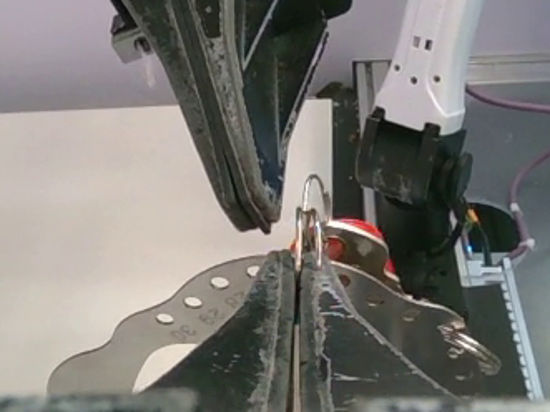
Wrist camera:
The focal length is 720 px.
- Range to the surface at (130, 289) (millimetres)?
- 679 mm
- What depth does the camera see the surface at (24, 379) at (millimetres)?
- 619 mm
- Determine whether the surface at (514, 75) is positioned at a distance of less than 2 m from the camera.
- yep
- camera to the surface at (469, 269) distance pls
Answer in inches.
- 25.5 in
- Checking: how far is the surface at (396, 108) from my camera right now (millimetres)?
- 561 mm
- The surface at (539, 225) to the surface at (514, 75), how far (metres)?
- 0.259 m
